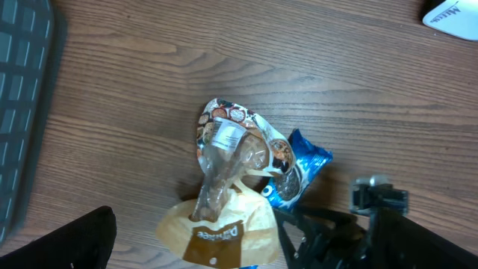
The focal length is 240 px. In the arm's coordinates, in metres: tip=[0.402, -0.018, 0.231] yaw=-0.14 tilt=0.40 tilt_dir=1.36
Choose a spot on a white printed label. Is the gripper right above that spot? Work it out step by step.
White printed label: at (228, 134)
Going straight down, the gripper lands at: (234, 154)
Error right in the image ≈ -0.007 m
Error up in the image ≈ 0.024 m
Image right, in the arm's axes = (cos(yaw), sin(yaw)) = (cos(-0.14), sin(-0.14)) = (0.990, -0.140)
Image up, in the arm's axes = (-sin(yaw), cos(yaw)) = (0.140, 0.990)
Move = error right * image right + error up * image up = -0.007 * (0.990, -0.140) + 0.024 * (0.140, 0.990) = (-0.004, 0.025) m
Goal = tip + move = (0.402, -0.018) + (-0.004, 0.025) = (0.398, 0.007) m
Length of the move = sqrt((-0.004)^2 + 0.025^2) = 0.025 m
Lined up (within 0.02 m)? 0.025 >= 0.02, so no
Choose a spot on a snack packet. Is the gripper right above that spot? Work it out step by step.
Snack packet: at (216, 230)
Going straight down, the gripper lands at: (234, 154)
Error right in the image ≈ -0.019 m
Error up in the image ≈ -0.090 m
Image right, in the arm's axes = (cos(yaw), sin(yaw)) = (cos(-0.14), sin(-0.14)) = (0.990, -0.140)
Image up, in the arm's axes = (-sin(yaw), cos(yaw)) = (0.140, 0.990)
Move = error right * image right + error up * image up = -0.019 * (0.990, -0.140) + (-0.090) * (0.140, 0.990) = (-0.031, -0.086) m
Goal = tip + move = (0.402, -0.018) + (-0.031, -0.086) = (0.371, -0.104) m
Length of the move = sqrt((-0.031)^2 + (-0.086)^2) = 0.091 m
Lined up (within 0.02 m)? 0.091 >= 0.02, so no
